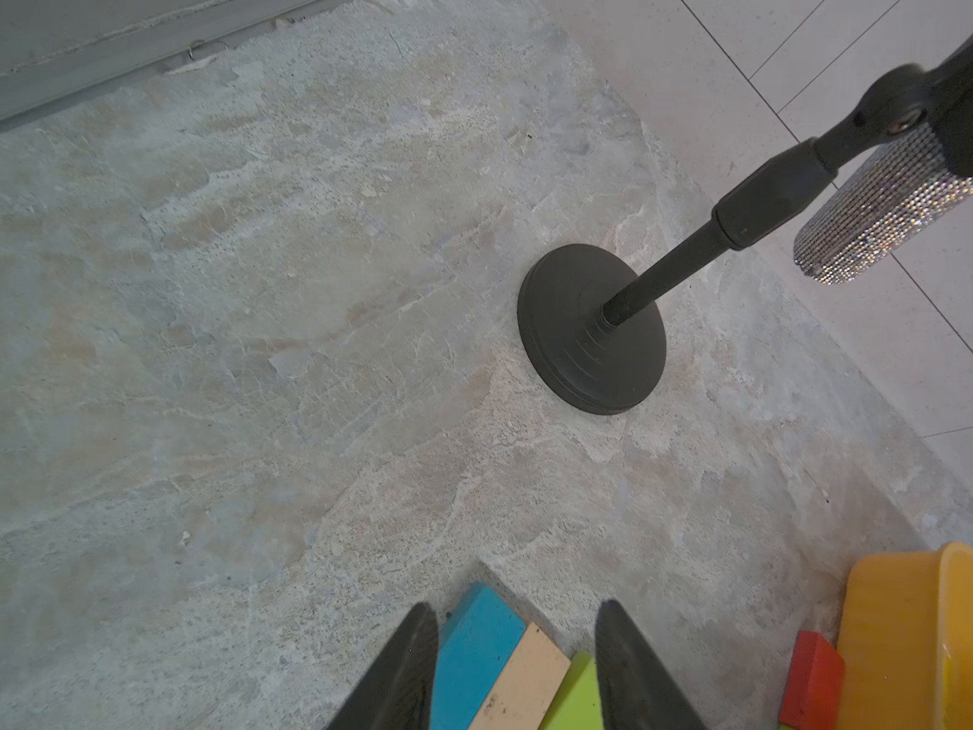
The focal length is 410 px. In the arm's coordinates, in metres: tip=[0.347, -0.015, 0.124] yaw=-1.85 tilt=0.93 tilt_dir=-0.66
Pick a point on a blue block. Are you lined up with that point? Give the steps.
Blue block: at (480, 634)
Spot straight below the gripper: (411, 583)
Error right in the image ≈ 0.030 m
Error up in the image ≈ -0.020 m
Image right, in the arm's axes = (cos(yaw), sin(yaw)) = (cos(-1.85), sin(-1.85)) = (-0.276, -0.961)
Image up, in the arm's axes = (-sin(yaw), cos(yaw)) = (0.961, -0.276)
Move = error right × image right + error up × image up = 0.030 × (-0.276, -0.961) + (-0.020) × (0.961, -0.276) = (-0.028, -0.023) m
Target = tip + move = (0.347, -0.015) + (-0.028, -0.023) = (0.319, -0.038) m
Length of the move = √((-0.028)² + (-0.023)²) = 0.036 m
Lined up (within 0.02 m)? 0.036 ≥ 0.02, so no
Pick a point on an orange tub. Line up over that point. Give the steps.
Orange tub: at (918, 634)
Spot straight below the gripper: (411, 583)
Error right in the image ≈ 0.306 m
Error up in the image ≈ -0.032 m
Image right, in the arm's axes = (cos(yaw), sin(yaw)) = (cos(-1.85), sin(-1.85)) = (-0.276, -0.961)
Image up, in the arm's axes = (-sin(yaw), cos(yaw)) = (0.961, -0.276)
Move = error right × image right + error up × image up = 0.306 × (-0.276, -0.961) + (-0.032) × (0.961, -0.276) = (-0.115, -0.285) m
Target = tip + move = (0.347, -0.015) + (-0.115, -0.285) = (0.232, -0.300) m
Length of the move = √((-0.115)² + (-0.285)²) = 0.307 m
Already lined up (within 0.02 m)? 0.307 ≥ 0.02, so no
